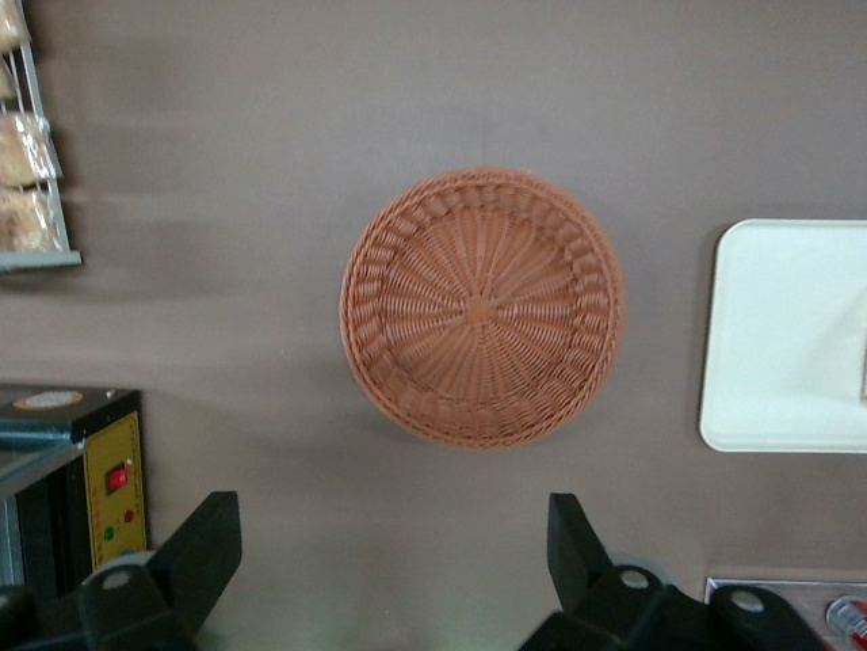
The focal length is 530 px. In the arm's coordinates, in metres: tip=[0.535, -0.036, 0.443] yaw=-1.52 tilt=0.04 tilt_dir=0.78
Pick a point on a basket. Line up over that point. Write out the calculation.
Basket: pixel (482, 297)
Where the gripper would land: (434, 327)
Offset right in the picture ≈ 0.055 m
Offset up in the picture ≈ 0.032 m
Picture right, in the arm's axes = (cos(yaw), sin(yaw)) = (cos(-1.52), sin(-1.52)) = (0.051, -0.999)
Picture up, in the arm's axes = (-sin(yaw), cos(yaw)) = (0.999, 0.051)
Move = offset right × picture right + offset up × picture up = 0.055 × (0.051, -0.999) + 0.032 × (0.999, 0.051) = (0.035, -0.053) m
Target = tip + move = (0.535, -0.036) + (0.035, -0.053) = (0.570, -0.089) m
Distance to move = √(0.035² + (-0.053)²) = 0.064 m
Lined up to begin with (within 0.02 m)? 0.064 ≥ 0.02, so no
